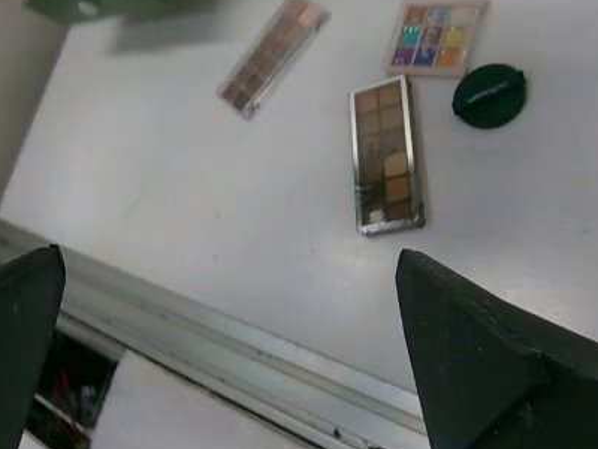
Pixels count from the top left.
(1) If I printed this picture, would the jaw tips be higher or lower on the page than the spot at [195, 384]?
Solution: Higher
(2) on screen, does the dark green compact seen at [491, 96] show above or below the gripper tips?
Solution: Above
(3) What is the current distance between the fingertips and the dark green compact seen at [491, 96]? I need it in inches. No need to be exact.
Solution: 14 in
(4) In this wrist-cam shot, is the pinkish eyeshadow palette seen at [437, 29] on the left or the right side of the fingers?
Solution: Right
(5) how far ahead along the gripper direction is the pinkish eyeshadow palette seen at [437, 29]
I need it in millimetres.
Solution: 331 mm
